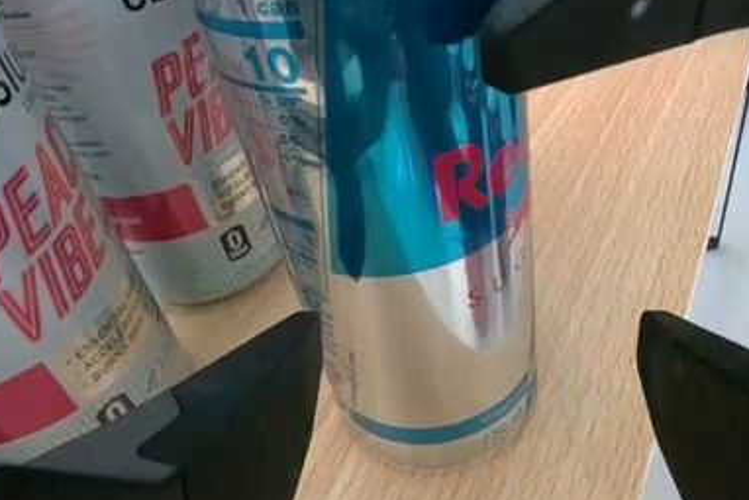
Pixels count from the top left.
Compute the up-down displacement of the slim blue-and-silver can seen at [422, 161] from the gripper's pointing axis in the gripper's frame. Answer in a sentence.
For the arm to point straight at the slim blue-and-silver can seen at [422, 161], its up/down shift in the gripper's own frame is 1.2 inches up.
